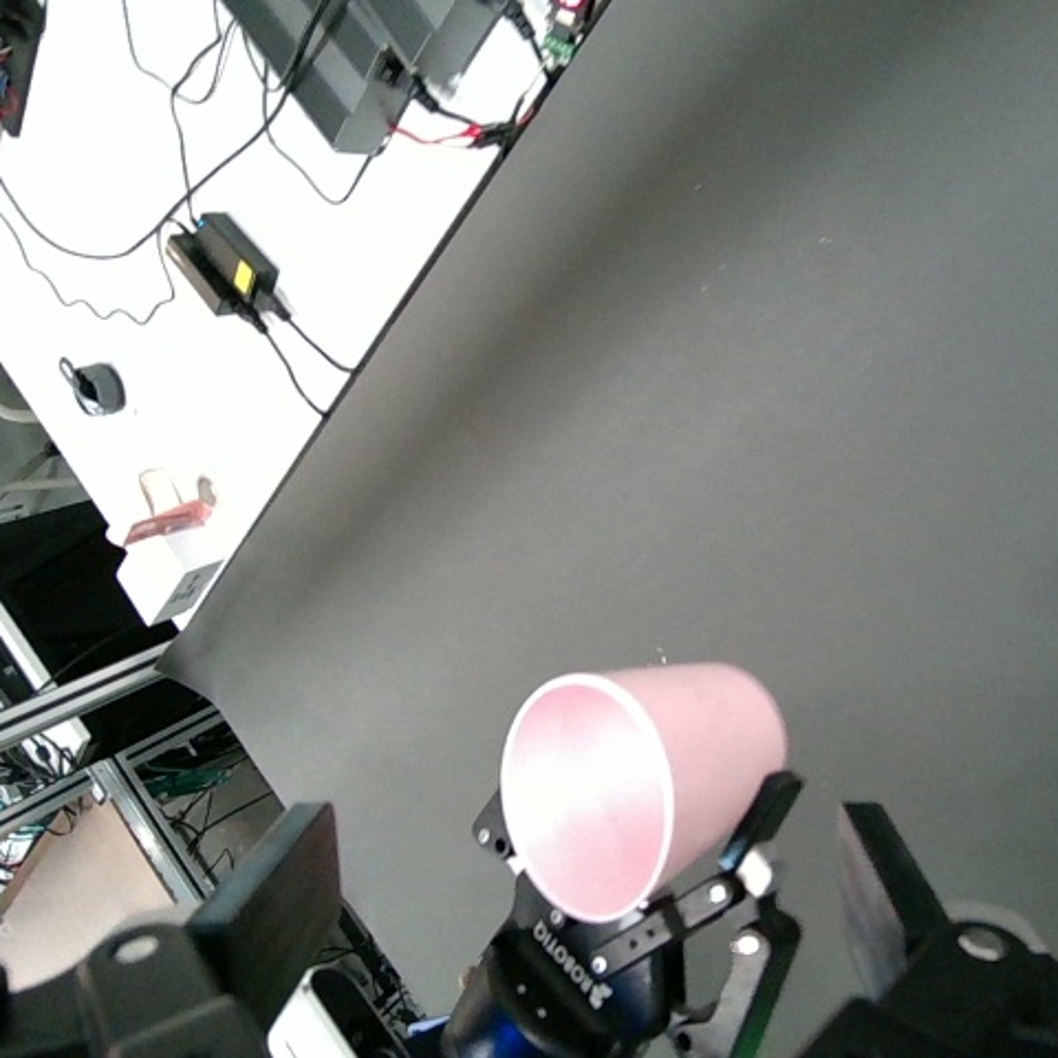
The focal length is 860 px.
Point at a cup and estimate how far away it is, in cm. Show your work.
Location: (633, 774)
Edges: (516, 857), (745, 673)
Apparent size = √((745 − 516)² + (857 − 673)²) = 294 px
Real size ≈ 11.8 cm
Distance = focal length × real size / apparent size = 860 × 11.8 / 294 = 34.5 cm
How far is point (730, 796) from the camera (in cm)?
32.2
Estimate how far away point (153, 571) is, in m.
1.14
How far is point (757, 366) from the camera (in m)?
0.66
